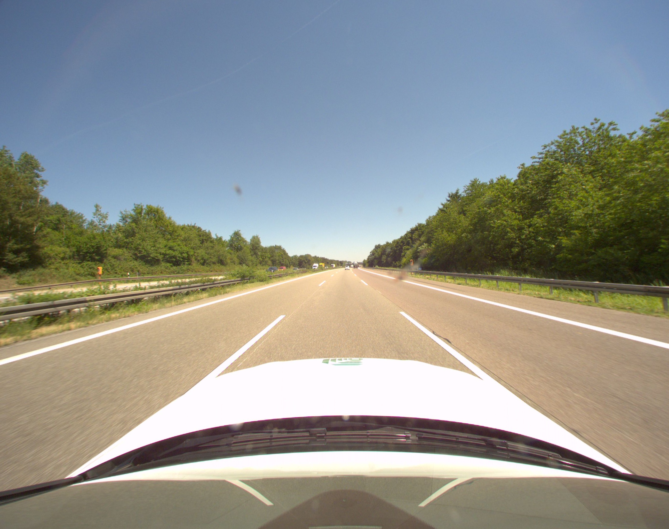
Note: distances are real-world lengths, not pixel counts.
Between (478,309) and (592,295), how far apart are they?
7437 millimetres

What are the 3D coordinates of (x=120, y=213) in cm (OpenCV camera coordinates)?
(-3510, -790, 4021)

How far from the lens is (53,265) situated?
27.9m

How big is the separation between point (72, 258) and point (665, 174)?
5022cm

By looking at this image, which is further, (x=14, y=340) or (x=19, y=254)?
(x=19, y=254)

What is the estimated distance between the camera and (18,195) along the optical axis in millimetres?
23947

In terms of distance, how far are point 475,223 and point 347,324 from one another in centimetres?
2718

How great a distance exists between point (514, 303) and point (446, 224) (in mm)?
27340

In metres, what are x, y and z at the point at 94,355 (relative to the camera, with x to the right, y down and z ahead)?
(-4.32, 1.62, 4.43)

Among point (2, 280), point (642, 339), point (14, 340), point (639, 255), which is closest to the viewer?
point (642, 339)

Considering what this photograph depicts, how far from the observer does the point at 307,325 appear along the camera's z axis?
6.41 m

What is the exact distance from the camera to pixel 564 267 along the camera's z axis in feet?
50.7

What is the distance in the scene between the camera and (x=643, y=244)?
1200 cm

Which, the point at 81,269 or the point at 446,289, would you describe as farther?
the point at 81,269

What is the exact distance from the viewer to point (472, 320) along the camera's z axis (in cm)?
669

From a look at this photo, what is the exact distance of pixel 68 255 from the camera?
29701mm

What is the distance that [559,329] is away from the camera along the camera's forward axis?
565 centimetres

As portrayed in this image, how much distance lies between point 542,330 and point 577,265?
13.4 metres

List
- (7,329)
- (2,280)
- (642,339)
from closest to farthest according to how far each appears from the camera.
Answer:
(642,339) < (7,329) < (2,280)

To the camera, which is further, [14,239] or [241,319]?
[14,239]

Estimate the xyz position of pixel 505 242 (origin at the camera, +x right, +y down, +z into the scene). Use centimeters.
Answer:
(1410, -170, 2125)

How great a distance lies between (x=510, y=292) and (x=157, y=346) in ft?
47.9

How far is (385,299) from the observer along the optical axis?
11.1m
